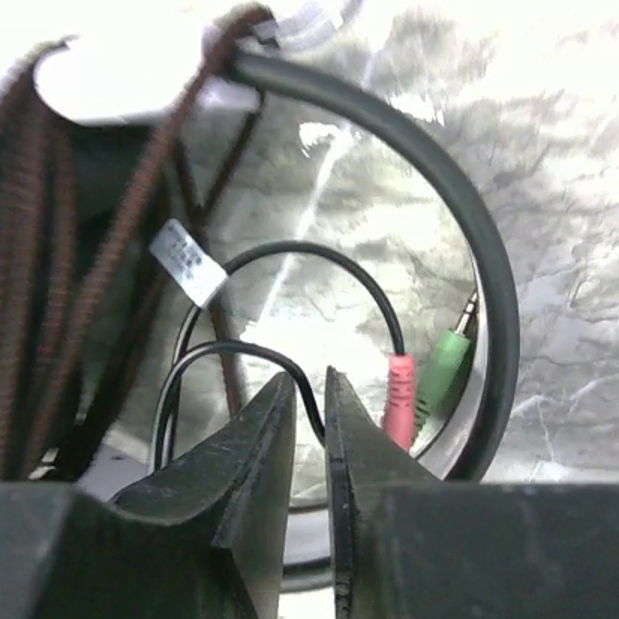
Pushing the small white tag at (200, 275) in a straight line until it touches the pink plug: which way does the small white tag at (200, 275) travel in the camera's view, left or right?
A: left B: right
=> B
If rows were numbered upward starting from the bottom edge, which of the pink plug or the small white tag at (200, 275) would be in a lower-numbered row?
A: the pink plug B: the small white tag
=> A
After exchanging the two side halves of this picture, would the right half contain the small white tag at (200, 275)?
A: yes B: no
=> A
